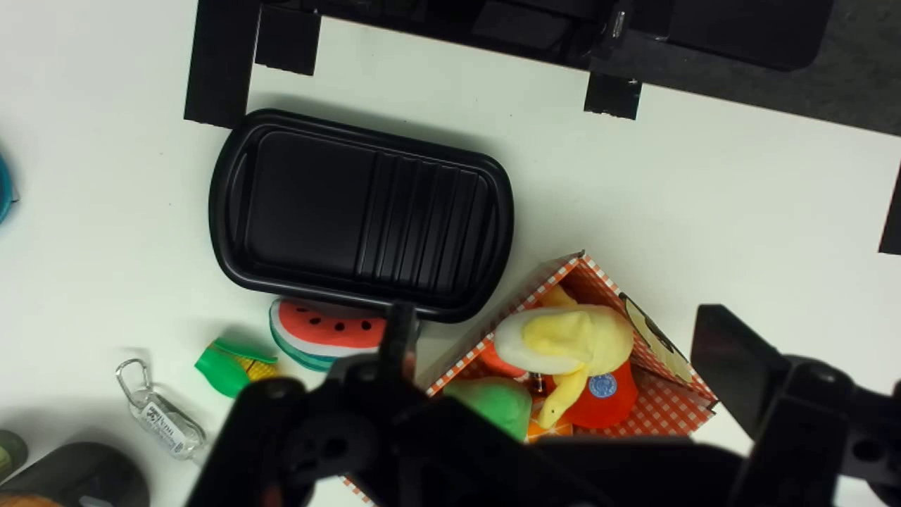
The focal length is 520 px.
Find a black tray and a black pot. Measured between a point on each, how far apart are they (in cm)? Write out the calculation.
Black tray: at (302, 203), depth: about 45.5 cm
Black pot: at (89, 468), depth: about 44.0 cm
Gap across the image: about 28.8 cm
Depth gap = 45.5 - 44.0 = 1.5 cm
Total distance = sqrt(gap across the image^2 + depth gap^2) = sqrt(28.8^2 + 1.5^2) = 28.8 cm
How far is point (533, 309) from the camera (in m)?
0.40
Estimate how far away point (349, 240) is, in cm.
46.4
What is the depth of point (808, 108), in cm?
116.0
